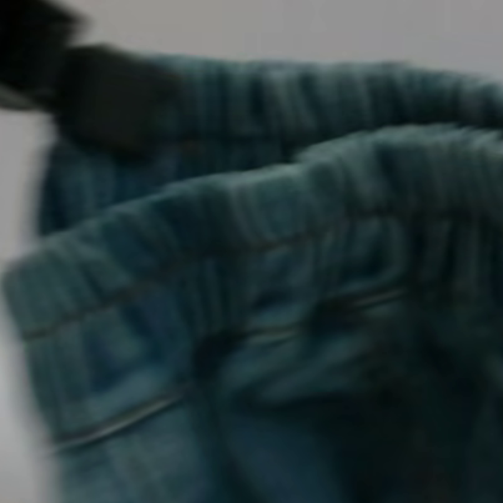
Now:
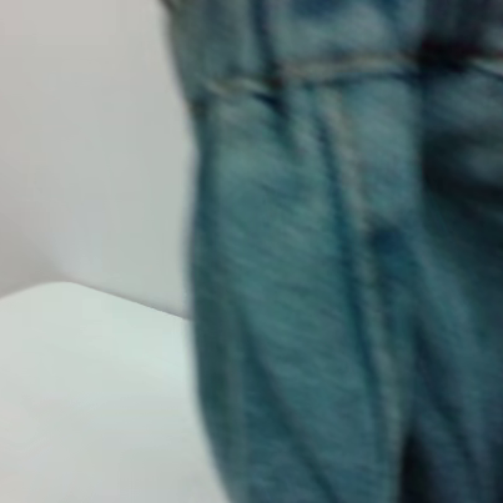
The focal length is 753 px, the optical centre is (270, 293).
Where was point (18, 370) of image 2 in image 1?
out of view
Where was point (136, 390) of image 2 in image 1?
out of view
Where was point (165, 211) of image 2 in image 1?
[14, 181]
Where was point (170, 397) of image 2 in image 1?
out of view
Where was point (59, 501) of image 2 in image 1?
out of view
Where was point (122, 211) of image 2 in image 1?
out of view
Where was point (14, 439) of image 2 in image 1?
out of view
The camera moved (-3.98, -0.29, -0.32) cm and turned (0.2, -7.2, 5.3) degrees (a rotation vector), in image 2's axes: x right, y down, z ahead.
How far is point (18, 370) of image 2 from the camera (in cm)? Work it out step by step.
Match in image 1: out of view, so can't triangulate
Depth by eye ~ 50.7 cm
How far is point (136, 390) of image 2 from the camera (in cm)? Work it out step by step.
Match in image 1: out of view, so can't triangulate
Depth by eye ~ 47.2 cm
